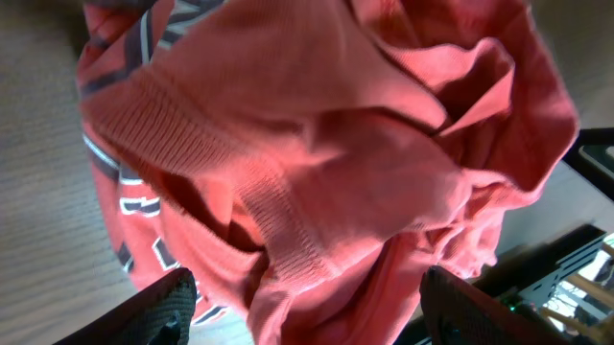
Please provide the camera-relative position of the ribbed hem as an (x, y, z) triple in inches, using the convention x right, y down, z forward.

-1.6, -0.6, 3.0

